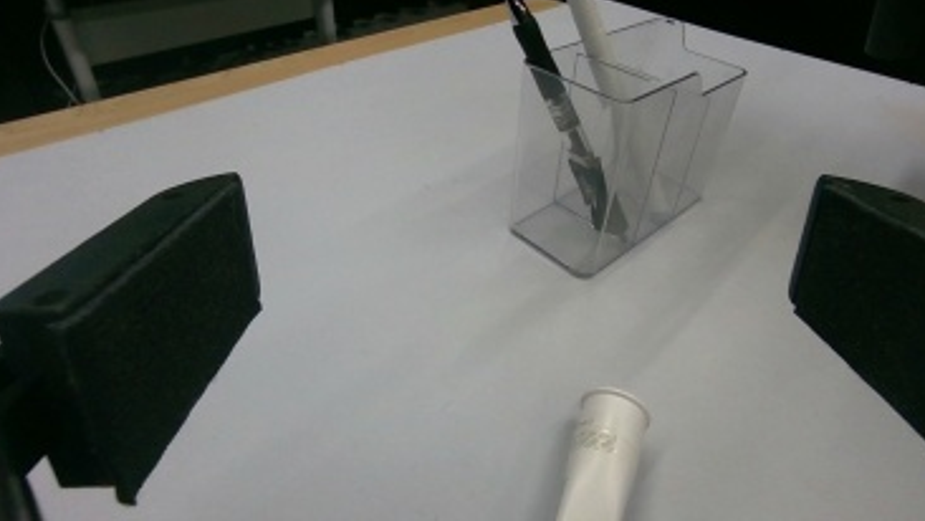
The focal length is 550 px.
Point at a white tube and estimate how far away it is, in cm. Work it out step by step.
Location: (612, 416)
Edge pixels: (569, 450), (635, 466)
Span in pixels = √((635 - 569)² + (466 - 450)²) = 68 px
Physical span ≈ 2.3 cm
Distance = focal length · physical span / span in pixels = 550 · 2.3 / 68 = 18.6 cm
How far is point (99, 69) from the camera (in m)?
1.66
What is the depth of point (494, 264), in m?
0.30
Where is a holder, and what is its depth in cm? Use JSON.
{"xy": [653, 99], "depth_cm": 24.3}
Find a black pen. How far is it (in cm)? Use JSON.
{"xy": [585, 160], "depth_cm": 25.7}
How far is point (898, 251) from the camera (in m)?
0.07
